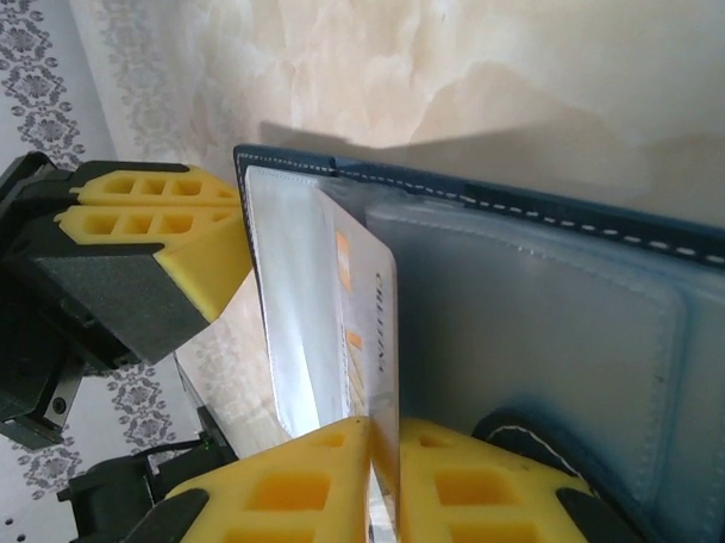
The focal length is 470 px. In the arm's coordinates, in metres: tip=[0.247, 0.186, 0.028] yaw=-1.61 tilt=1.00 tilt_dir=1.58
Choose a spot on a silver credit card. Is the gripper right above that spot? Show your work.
Silver credit card: pixel (363, 306)
Spot straight below the gripper: (437, 411)
Offset right in the picture ≈ -0.012 m
Offset up in the picture ≈ 0.025 m
Picture right, in the arm's axes = (cos(yaw), sin(yaw)) = (cos(-1.61), sin(-1.61)) = (-0.039, -0.999)
Picture up, in the arm's axes = (-sin(yaw), cos(yaw)) = (0.999, -0.039)
Move = offset right · picture right + offset up · picture up = -0.012 · (-0.039, -0.999) + 0.025 · (0.999, -0.039) = (0.025, 0.011) m
Target = tip + move = (0.247, 0.186) + (0.025, 0.011) = (0.272, 0.197) m
Length of the move = √(0.025² + 0.011²) = 0.027 m
Lined up (within 0.02 m)? 0.027 ≥ 0.02, so no
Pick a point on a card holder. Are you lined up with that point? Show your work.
Card holder: pixel (536, 317)
Spot straight below the gripper: (437, 411)
Offset right in the picture ≈ 0.018 m
Offset up in the picture ≈ 0.034 m
Picture right, in the arm's axes = (cos(yaw), sin(yaw)) = (cos(-1.61), sin(-1.61)) = (-0.039, -0.999)
Picture up, in the arm's axes = (-sin(yaw), cos(yaw)) = (0.999, -0.039)
Move = offset right · picture right + offset up · picture up = 0.018 · (-0.039, -0.999) + 0.034 · (0.999, -0.039) = (0.033, -0.019) m
Target = tip + move = (0.247, 0.186) + (0.033, -0.019) = (0.280, 0.167) m
Length of the move = √(0.033² + (-0.019)²) = 0.038 m
Lined up (within 0.02 m)? 0.038 ≥ 0.02, so no
